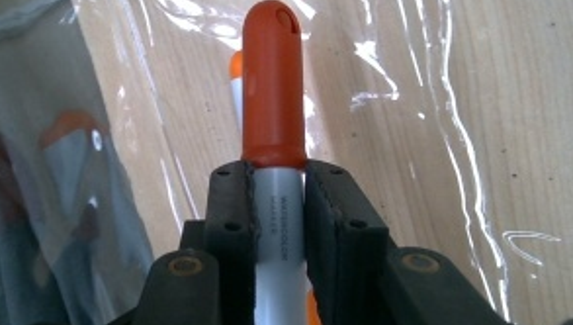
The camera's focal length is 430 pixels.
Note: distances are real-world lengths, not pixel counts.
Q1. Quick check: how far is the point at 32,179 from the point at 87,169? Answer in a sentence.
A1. The point at 87,169 lies at a distance from the point at 32,179 of about 2.8 cm.

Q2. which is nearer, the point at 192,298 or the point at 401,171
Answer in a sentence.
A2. Of the point at 192,298 and the point at 401,171, the one in front from the camera's view is the point at 192,298.

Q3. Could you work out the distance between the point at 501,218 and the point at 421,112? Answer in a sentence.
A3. The distance separating the point at 501,218 and the point at 421,112 is roughly 4.3 cm.

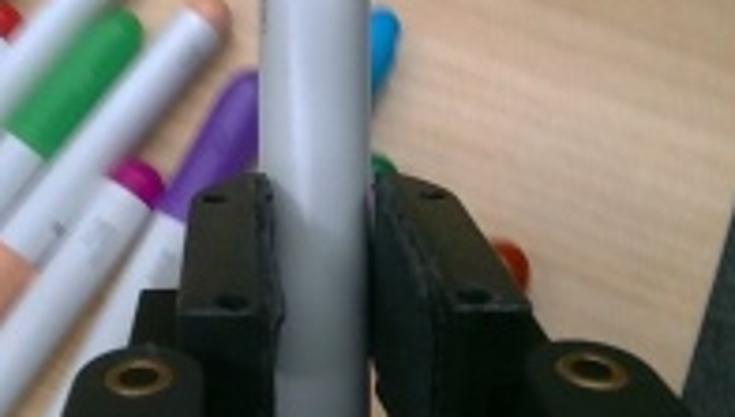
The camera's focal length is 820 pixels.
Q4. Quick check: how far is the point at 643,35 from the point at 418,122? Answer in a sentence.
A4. The point at 418,122 lies at a distance from the point at 643,35 of about 7.0 cm.

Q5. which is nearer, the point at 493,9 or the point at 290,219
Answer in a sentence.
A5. Of the point at 493,9 and the point at 290,219, the one in front from the camera's view is the point at 290,219.

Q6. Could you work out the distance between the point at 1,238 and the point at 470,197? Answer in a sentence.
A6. The distance separating the point at 1,238 and the point at 470,197 is roughly 12.4 cm.

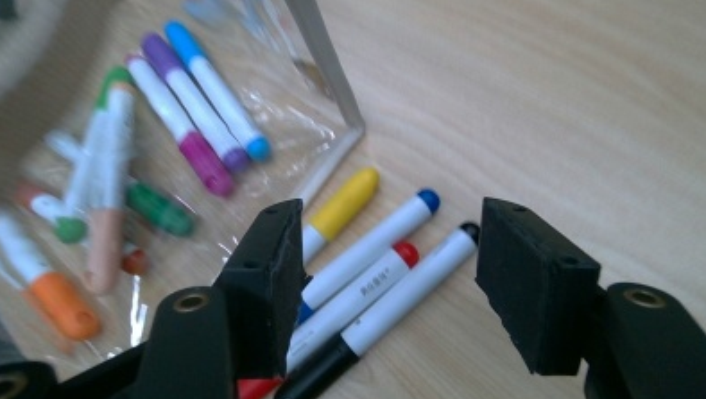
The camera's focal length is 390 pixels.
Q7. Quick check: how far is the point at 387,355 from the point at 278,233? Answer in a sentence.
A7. The point at 278,233 lies at a distance from the point at 387,355 of about 13.7 cm.

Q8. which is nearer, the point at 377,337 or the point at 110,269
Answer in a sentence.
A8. Of the point at 377,337 and the point at 110,269, the one in front from the camera's view is the point at 377,337.

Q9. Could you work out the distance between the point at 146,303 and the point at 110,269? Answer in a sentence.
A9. The distance separating the point at 146,303 and the point at 110,269 is roughly 3.2 cm.

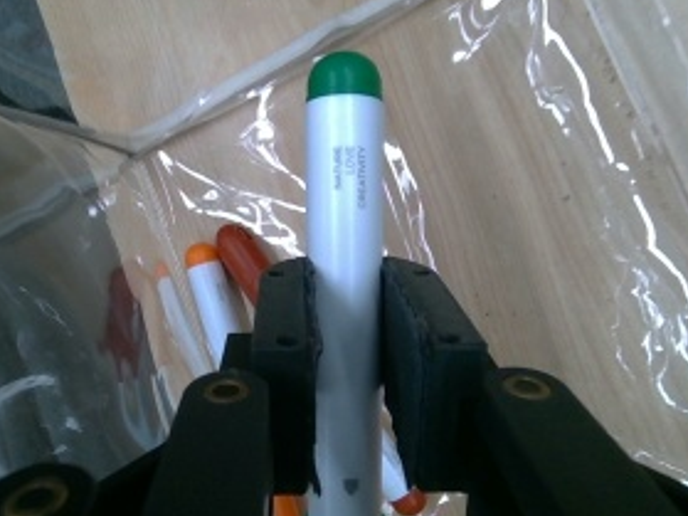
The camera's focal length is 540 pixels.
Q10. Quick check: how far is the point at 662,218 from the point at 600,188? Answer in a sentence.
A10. The point at 600,188 lies at a distance from the point at 662,218 of about 2.4 cm.

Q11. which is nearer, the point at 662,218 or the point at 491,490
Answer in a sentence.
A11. Of the point at 662,218 and the point at 491,490, the one in front from the camera's view is the point at 491,490.

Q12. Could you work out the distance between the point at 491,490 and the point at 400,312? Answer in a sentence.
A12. The distance separating the point at 491,490 and the point at 400,312 is roughly 3.0 cm.

